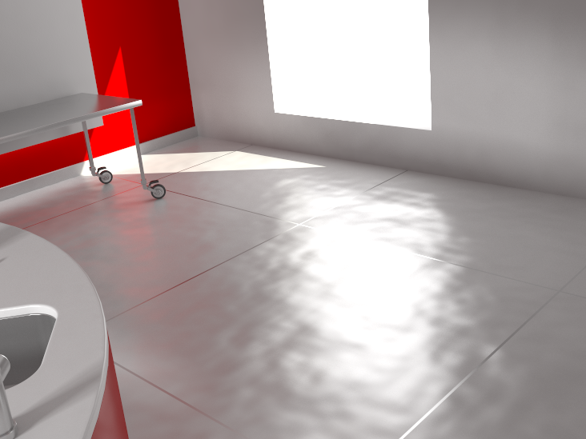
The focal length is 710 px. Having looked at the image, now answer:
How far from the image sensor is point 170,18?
5.80 m

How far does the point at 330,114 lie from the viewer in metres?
5.26

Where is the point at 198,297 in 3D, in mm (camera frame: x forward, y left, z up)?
(3348, 447, -369)

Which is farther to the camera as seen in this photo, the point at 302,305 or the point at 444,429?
the point at 302,305

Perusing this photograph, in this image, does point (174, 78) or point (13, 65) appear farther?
point (174, 78)

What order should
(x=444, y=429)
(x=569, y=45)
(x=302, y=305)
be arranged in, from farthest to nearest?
(x=569, y=45) → (x=302, y=305) → (x=444, y=429)

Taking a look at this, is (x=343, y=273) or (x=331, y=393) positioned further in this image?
(x=343, y=273)

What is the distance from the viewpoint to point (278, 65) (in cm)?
544

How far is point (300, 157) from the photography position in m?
5.35

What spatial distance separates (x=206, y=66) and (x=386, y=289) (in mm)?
3249

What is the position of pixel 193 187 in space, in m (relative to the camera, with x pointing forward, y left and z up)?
(4.90, 0.69, 0.22)

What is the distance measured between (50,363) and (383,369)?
1667 millimetres

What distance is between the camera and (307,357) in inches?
110

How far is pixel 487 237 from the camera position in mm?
3708

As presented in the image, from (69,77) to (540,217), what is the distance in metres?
3.23

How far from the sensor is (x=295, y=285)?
3379 millimetres

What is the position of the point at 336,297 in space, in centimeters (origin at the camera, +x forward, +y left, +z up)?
(323, -20, -35)

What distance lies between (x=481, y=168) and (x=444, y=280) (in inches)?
54.0

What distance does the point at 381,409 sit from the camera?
247 cm

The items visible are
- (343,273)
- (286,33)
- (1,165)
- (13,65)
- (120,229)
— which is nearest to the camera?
(343,273)

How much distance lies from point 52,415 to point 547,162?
3.61 metres

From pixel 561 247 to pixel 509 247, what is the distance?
0.79ft

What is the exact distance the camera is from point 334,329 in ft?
9.77
